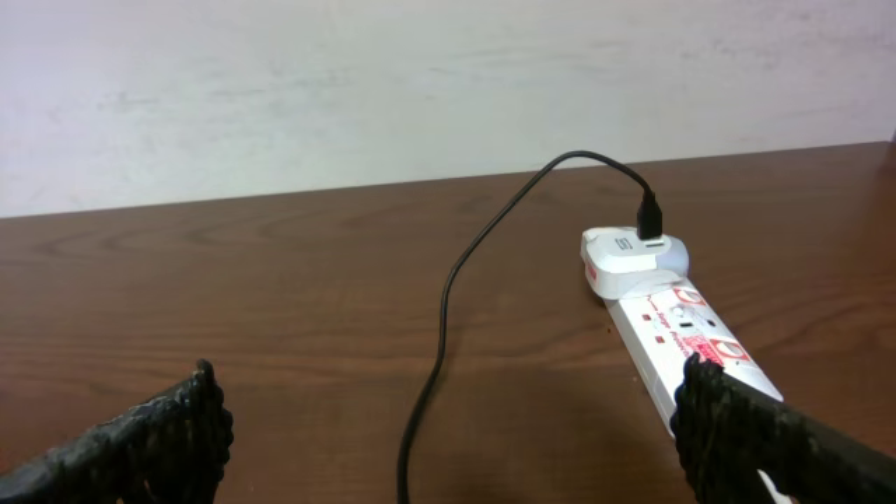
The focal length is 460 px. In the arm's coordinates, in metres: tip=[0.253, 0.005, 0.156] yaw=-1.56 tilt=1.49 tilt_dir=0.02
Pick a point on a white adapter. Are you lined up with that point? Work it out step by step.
White adapter: at (636, 258)
Spot straight below the gripper: below the picture
Error right in the picture ≈ 0.126 m
Error up in the picture ≈ 0.218 m
Picture right, in the arm's axes = (cos(yaw), sin(yaw)) = (cos(-1.56), sin(-1.56)) = (0.011, -1.000)
Picture up, in the arm's axes = (-sin(yaw), cos(yaw)) = (1.000, 0.011)
Move = error right * picture right + error up * picture up = 0.126 * (0.011, -1.000) + 0.218 * (1.000, 0.011) = (0.219, -0.124) m
New position = tip + move = (0.253, 0.005) + (0.219, -0.124) = (0.472, -0.119) m
Distance to move = sqrt(0.219^2 + (-0.124)^2) = 0.252 m
Lined up (within 0.02 m)? 0.252 >= 0.02, so no
